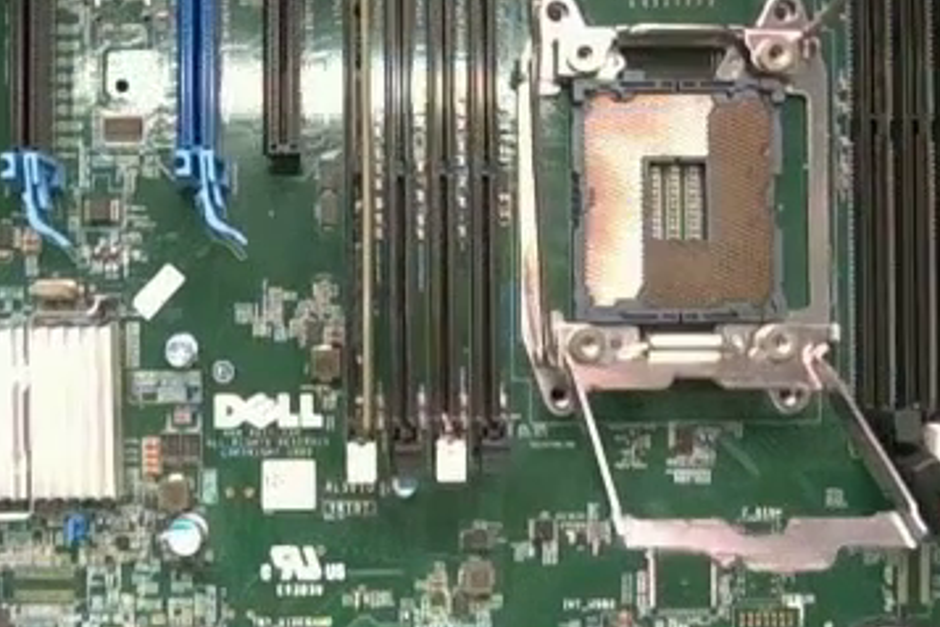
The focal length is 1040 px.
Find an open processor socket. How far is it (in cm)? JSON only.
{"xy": [680, 204], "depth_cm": 25.4}
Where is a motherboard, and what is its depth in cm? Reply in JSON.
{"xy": [283, 314], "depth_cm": 25.6}
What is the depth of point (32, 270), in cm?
25.6
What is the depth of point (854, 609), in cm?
25.5
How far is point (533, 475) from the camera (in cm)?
25.5
